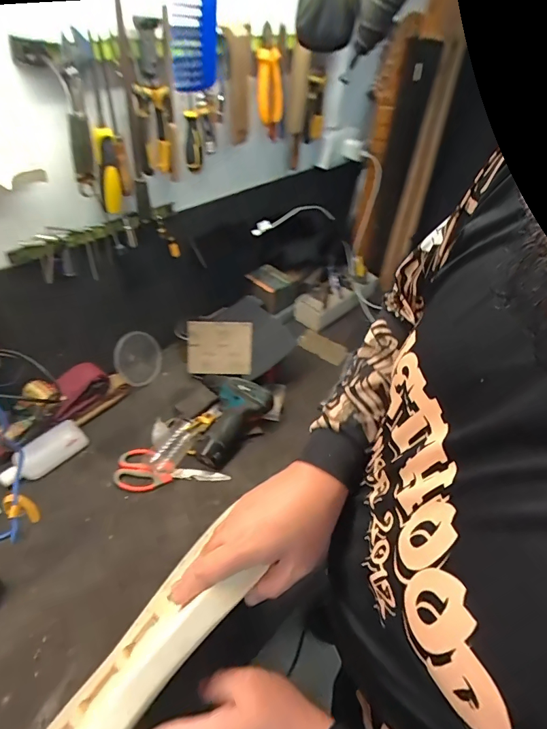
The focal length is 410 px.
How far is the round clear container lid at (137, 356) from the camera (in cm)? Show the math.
Edges: (137, 330), (137, 388)
Actual size across the view ≈ 12.6 cm
Size in the image = 388 - 330 = 58 px
Distance from the camera = focal length * actual size / size in the image = 410 * 12.6 / 58 = 89.1 cm
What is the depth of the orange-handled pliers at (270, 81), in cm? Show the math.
Edges: (267, 22), (271, 140)
Actual size across the view ≈ 21.6 cm
Size in the image = sqrt((271 - 267)^2 + (140 - 22)^2) = 118 px
Distance from the camera = focal length * actual size / size in the image = 410 * 21.6 / 118 = 75.1 cm
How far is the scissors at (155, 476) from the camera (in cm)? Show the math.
Edges: (122, 490), (227, 475)
Actual size across the view ≈ 19.6 cm
Size in the image = sqrt((227 - 122)^2 + (490 - 475)^2) = 106 px
Distance from the camera = focal length * actual size / size in the image = 410 * 19.6 / 106 = 75.8 cm
